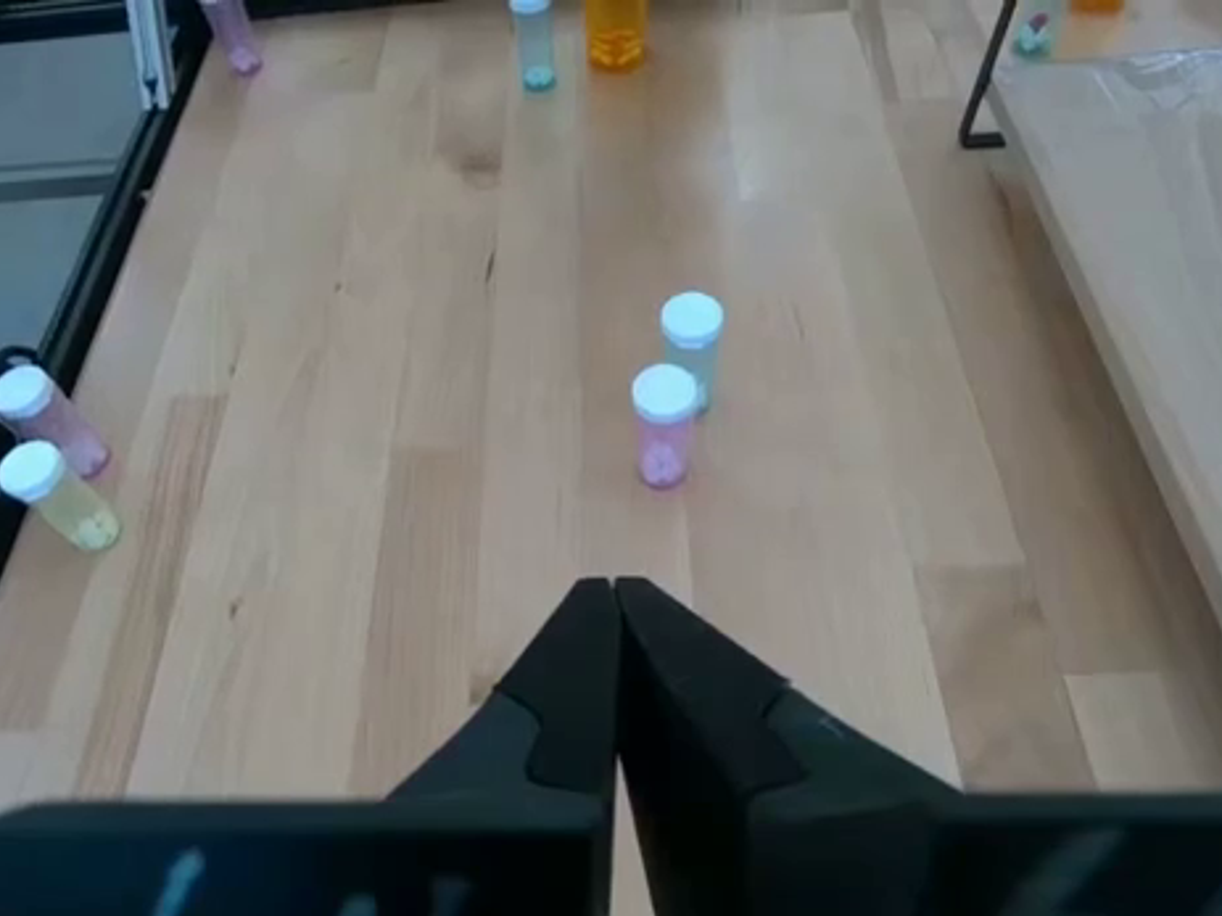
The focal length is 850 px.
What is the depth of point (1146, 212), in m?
0.397
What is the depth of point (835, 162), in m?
0.506
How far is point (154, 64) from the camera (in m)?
0.606
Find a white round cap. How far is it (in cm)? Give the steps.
Position in the image: (30, 471)
Edge pixels: (7, 493), (54, 446)
Apparent span = √((54 - 7)² + (493 - 446)²) = 66 px
True span ≈ 2.7 cm
Distance from the camera = focal length × true span / apparent span = 850 × 2.7 / 66 = 34.8 cm
